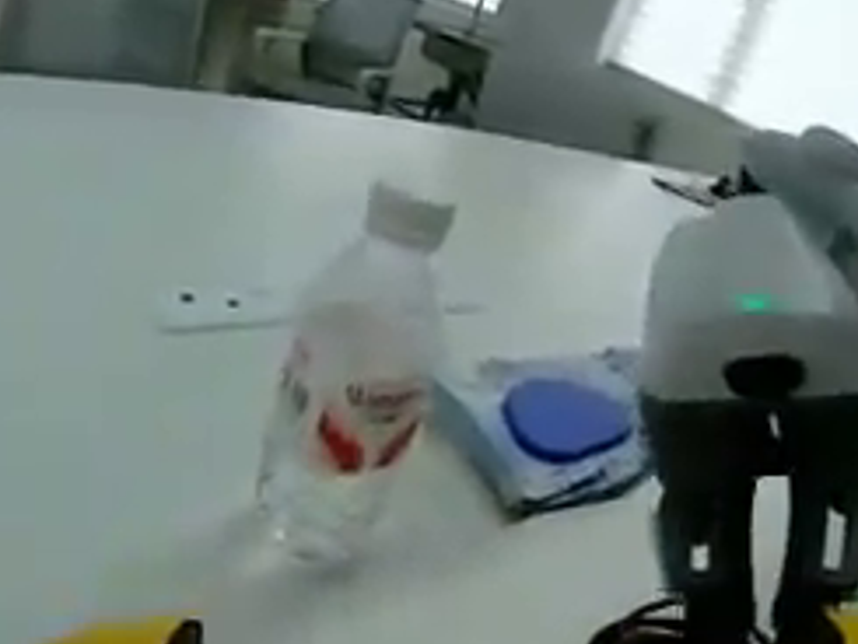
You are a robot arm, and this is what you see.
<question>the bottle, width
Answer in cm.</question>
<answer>5.8</answer>
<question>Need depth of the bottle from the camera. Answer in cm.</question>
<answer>27.4</answer>
